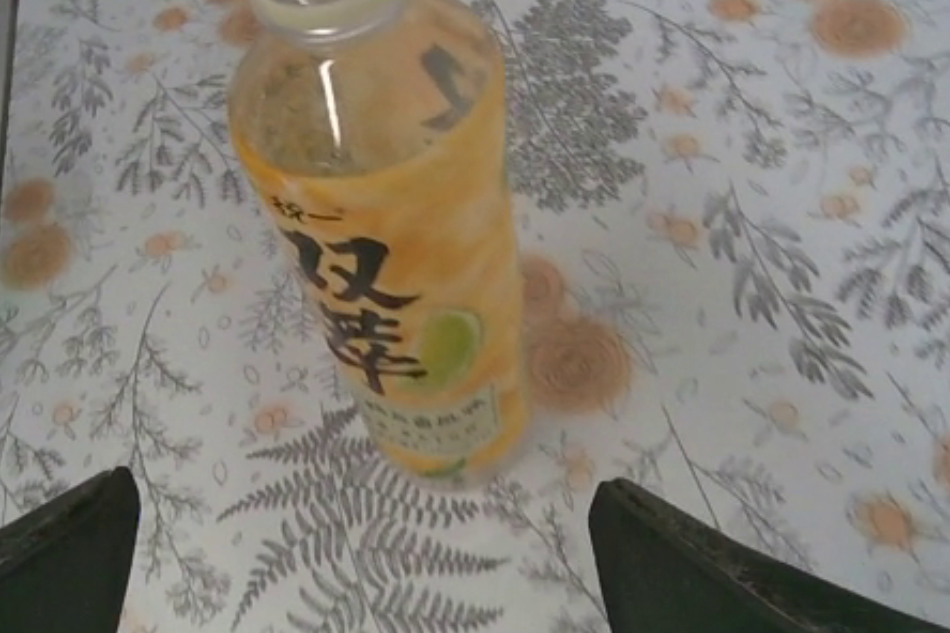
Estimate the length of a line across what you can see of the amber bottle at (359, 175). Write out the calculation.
Real size ≈ 5.5 cm
Edges: (254, 184), (504, 165)
Apparent size = √((504 - 254)² + (184 - 165)²) = 251 px
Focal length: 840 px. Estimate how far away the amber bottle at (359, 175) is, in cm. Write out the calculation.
Depth = focal length · real size / apparent size = 840 · 5.5 / 251 = 18.4 cm
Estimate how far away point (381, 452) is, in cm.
31.1
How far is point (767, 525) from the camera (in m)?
0.29
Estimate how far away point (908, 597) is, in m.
0.27
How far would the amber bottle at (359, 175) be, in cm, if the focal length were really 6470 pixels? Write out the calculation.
Depth = focal length · real size / apparent size = 6470 · 5.5 / 251 = 141.8 cm
